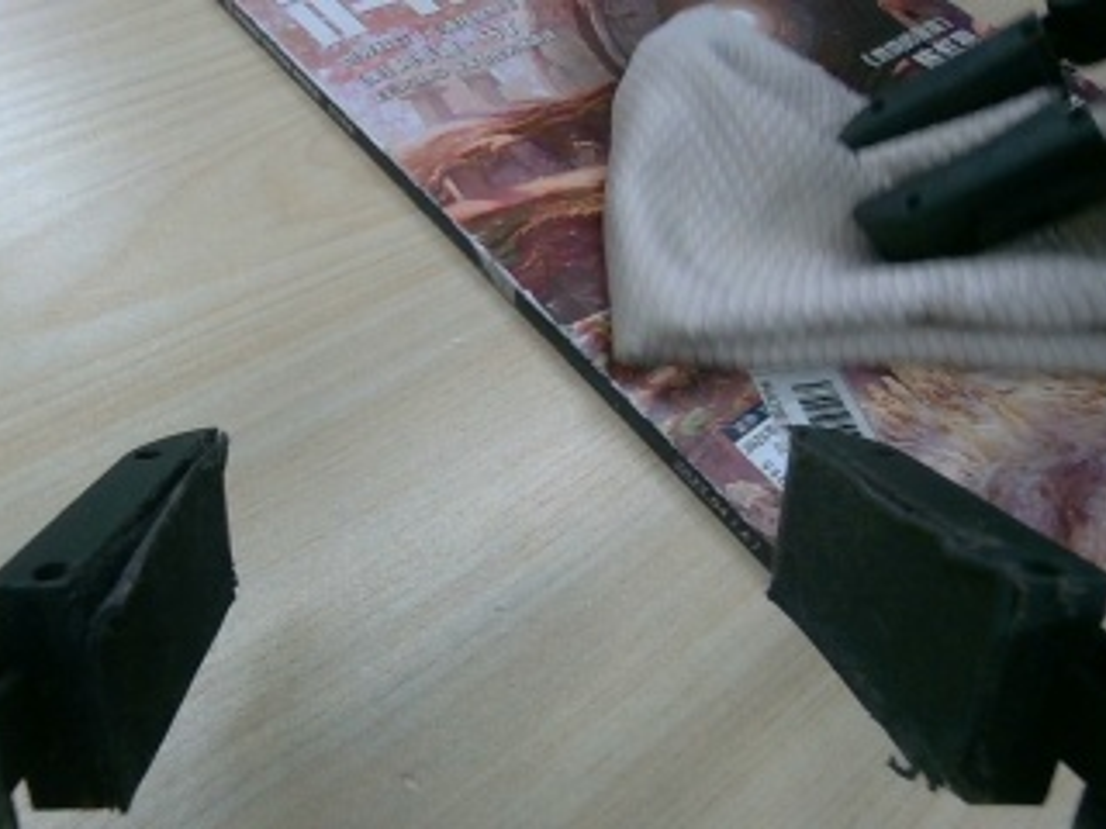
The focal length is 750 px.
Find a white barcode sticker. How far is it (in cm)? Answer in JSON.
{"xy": [810, 398], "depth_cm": 14.8}
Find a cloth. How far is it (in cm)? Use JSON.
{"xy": [755, 284], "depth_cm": 15.3}
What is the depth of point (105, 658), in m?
0.064
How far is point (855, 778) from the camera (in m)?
0.117
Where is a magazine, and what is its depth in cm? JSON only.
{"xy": [464, 84], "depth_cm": 19.4}
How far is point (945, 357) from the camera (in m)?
0.153
